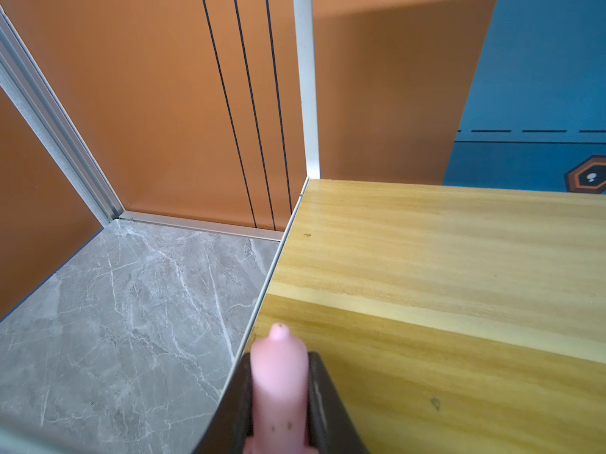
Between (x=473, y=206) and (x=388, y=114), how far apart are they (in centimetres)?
15.3

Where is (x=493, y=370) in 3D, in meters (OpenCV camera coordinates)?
(0.078, 0.056, 0.116)

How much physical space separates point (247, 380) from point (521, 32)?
32.5cm

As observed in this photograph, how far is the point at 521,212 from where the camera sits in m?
0.183

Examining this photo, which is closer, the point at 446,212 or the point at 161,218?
the point at 446,212

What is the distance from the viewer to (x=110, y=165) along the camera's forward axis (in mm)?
456

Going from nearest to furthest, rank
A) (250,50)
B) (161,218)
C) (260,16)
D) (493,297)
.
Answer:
(493,297) < (260,16) < (250,50) < (161,218)

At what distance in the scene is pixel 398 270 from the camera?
0.155 metres

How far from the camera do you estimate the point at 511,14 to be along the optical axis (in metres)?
0.227

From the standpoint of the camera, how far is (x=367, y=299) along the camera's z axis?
5.61 inches

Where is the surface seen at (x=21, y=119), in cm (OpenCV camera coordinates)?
(-46.0, -16.5, 36.9)

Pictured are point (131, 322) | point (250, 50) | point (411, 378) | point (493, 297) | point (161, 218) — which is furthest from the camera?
point (161, 218)

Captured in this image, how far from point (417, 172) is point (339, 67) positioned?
0.499 feet

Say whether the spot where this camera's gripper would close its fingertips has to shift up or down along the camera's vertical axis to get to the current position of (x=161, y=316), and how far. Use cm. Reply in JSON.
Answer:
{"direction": "down", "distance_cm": 6.3}

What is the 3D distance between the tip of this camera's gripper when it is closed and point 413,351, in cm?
6.6

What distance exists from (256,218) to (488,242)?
0.351 metres

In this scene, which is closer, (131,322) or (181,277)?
(131,322)

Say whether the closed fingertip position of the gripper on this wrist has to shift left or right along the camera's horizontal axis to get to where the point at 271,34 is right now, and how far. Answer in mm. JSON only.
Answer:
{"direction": "left", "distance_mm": 25}

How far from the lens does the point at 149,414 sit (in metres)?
0.248

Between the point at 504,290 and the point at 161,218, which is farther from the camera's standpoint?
the point at 161,218

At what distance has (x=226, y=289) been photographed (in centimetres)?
35.0

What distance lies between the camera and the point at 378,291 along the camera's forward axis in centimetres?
14.6

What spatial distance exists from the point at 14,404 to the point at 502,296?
1.502 ft

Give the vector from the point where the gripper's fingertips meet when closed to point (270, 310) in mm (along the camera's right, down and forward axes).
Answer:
(-8, -5, 45)

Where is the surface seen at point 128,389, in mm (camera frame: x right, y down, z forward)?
(-189, 165, 264)

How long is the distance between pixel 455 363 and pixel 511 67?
10.43 inches

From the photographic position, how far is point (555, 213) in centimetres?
18.0
